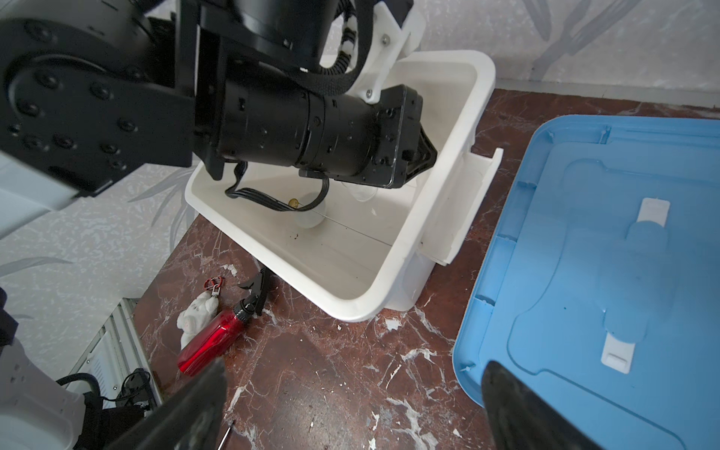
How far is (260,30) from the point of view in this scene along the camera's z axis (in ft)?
0.374

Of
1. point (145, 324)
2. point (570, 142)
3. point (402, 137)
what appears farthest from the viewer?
point (145, 324)

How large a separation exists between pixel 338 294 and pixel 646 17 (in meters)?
0.431

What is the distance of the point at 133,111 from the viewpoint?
104mm

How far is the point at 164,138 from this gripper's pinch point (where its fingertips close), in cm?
12.3

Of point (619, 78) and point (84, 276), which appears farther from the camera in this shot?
point (84, 276)

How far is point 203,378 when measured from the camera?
82 millimetres

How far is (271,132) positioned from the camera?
0.481 ft

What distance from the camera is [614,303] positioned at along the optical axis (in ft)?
0.792

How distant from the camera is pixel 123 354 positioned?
0.550 meters

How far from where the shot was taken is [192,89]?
0.373 ft

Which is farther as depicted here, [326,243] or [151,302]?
[151,302]

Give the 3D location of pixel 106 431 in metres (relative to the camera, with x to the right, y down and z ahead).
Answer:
(-0.366, 0.287, 0.379)

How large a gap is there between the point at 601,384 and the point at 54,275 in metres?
0.902

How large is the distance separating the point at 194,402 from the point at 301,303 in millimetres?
336

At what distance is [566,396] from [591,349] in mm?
48

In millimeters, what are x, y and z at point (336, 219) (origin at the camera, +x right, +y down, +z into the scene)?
(-25, -12, 431)

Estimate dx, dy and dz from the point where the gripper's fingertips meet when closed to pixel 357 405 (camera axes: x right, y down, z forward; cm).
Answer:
(1.0, 15.5, 21.7)

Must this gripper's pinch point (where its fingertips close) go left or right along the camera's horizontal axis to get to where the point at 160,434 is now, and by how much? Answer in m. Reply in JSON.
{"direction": "left", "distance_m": 0.046}

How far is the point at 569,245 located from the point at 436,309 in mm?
157

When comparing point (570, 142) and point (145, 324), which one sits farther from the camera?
point (145, 324)

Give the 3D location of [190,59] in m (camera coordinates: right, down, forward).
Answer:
(-0.069, -0.068, 0.109)

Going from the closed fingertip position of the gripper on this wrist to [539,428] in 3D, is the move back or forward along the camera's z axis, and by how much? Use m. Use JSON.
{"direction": "back", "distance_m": 0.030}

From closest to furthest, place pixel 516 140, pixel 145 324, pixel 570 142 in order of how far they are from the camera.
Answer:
1. pixel 570 142
2. pixel 516 140
3. pixel 145 324

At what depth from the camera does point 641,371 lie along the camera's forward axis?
0.717 ft

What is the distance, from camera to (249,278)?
1.552 feet

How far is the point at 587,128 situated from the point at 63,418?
27.70 inches
